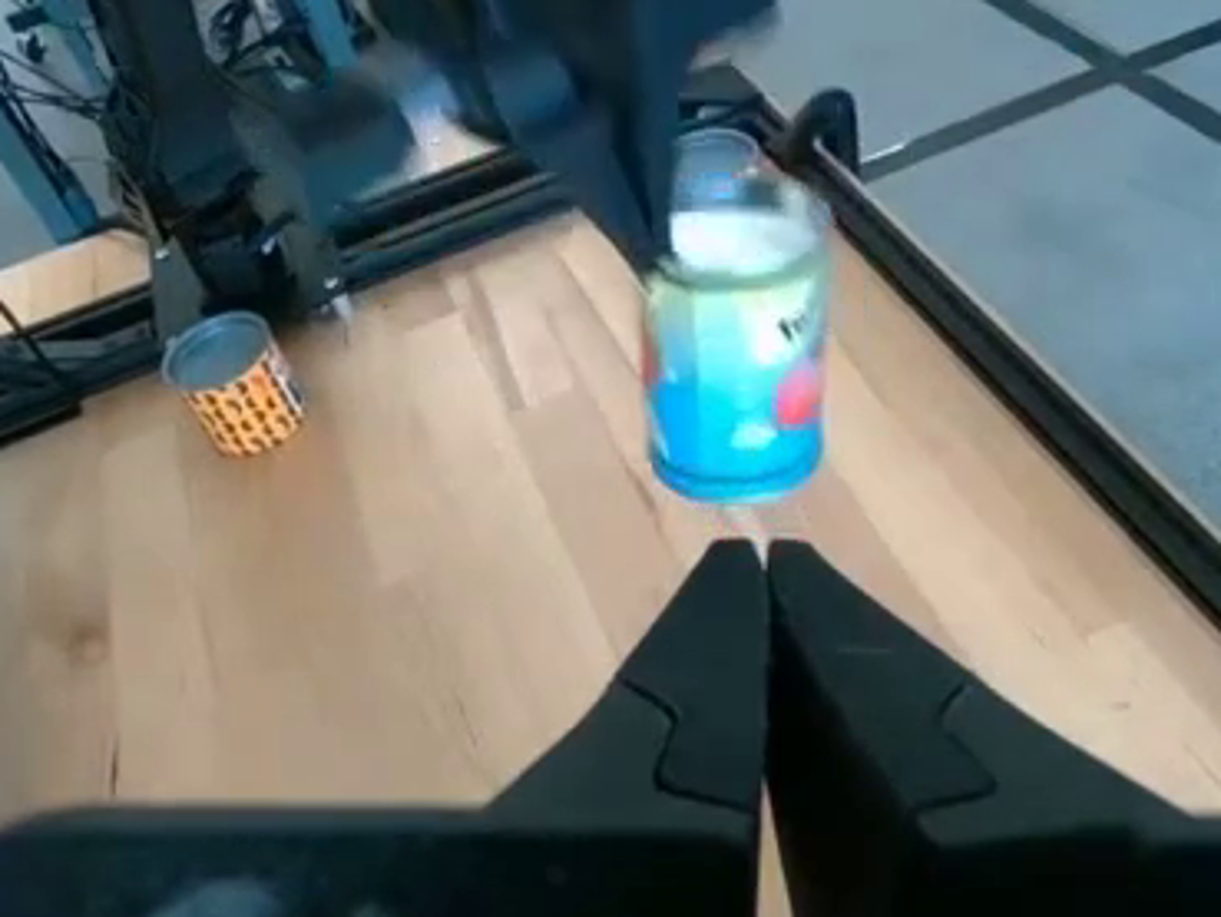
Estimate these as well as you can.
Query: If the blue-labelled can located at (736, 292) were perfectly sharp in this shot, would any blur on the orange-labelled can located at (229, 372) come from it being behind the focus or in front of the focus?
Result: behind the focus
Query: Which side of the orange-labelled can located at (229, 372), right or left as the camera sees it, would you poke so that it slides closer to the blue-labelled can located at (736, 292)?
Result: left
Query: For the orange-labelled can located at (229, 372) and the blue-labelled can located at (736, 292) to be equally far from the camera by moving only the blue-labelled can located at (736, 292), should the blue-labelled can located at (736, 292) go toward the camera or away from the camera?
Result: away from the camera
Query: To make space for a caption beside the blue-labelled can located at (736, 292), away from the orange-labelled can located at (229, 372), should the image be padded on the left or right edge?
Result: right
